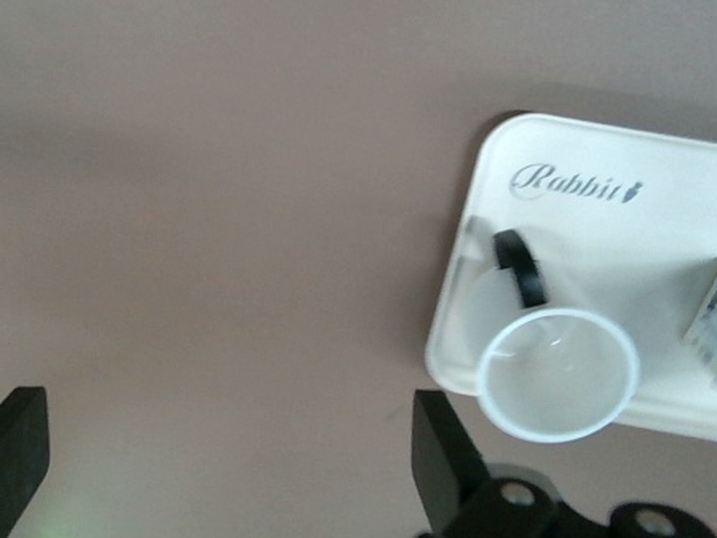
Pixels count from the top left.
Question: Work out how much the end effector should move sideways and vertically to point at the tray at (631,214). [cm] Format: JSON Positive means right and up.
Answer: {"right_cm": 26.4, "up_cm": 2.0}

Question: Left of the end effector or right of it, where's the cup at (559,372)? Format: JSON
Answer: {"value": "right"}

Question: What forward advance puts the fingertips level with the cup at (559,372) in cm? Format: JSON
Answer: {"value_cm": 28.0}

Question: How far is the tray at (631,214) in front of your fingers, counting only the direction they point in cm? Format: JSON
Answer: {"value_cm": 27.0}

